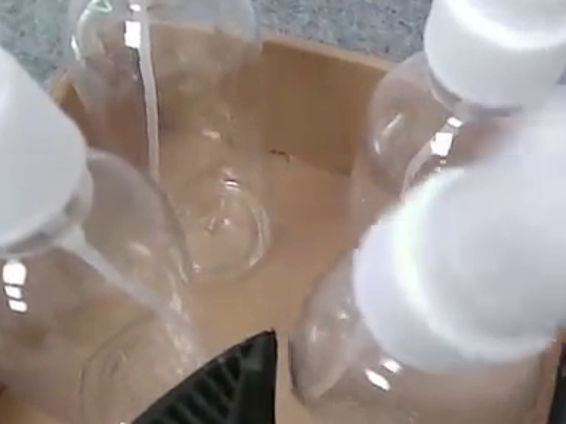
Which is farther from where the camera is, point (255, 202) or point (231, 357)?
point (255, 202)

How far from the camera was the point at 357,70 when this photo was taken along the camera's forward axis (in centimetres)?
18.8

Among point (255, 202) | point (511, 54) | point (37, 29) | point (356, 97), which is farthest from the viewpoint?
point (37, 29)

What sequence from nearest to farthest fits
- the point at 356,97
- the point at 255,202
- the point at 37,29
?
the point at 356,97 → the point at 255,202 → the point at 37,29

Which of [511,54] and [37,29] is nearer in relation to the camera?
[511,54]

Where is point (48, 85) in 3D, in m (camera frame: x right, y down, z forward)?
(-0.086, -0.047, 0.257)

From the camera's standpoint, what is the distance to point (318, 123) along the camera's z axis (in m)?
0.21

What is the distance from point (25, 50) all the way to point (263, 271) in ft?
0.44

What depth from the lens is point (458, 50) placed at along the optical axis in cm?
10.0

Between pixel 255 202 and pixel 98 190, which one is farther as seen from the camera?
pixel 255 202

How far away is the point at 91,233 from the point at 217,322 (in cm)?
10.4

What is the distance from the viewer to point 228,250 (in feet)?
0.71

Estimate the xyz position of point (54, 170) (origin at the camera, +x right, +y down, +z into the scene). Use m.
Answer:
(-0.030, -0.005, 0.090)

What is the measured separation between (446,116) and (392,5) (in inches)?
7.06

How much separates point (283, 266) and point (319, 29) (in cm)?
11.3

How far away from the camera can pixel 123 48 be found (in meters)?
0.14

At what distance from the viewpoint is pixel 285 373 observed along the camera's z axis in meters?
0.20

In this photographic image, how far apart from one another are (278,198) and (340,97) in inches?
1.76

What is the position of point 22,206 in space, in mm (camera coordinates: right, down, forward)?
(-34, -1, 90)

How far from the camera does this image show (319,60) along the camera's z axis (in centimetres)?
19.0

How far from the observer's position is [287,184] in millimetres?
229

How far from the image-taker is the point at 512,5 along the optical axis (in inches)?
3.47
